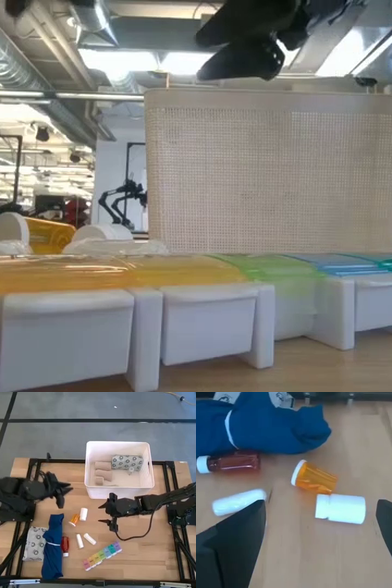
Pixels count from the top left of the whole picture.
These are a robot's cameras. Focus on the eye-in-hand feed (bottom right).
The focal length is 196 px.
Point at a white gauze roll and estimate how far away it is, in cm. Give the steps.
Pixel: (238, 502)
Edges: (212, 510), (266, 494)
Size in pixels = √((266 - 212)² + (510 - 494)²) = 56 px
Actual size ≈ 8.1 cm
Depth = focal length · actual size / size in pixels = 196 · 8.1 / 56 = 28.3 cm
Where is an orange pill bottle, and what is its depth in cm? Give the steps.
Pixel: (315, 478)
Edges: (294, 471), (335, 486)
Size in pixels = √((335 - 294)² + (486 - 471)²) = 44 px
Actual size ≈ 7.2 cm
Depth = focal length · actual size / size in pixels = 196 · 7.2 / 44 = 32.1 cm
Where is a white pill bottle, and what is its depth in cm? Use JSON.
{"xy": [340, 508], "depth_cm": 28.6}
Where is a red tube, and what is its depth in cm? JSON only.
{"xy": [230, 463], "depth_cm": 33.9}
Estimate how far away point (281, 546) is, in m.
0.280
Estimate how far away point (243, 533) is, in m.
0.076
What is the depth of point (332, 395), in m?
0.482
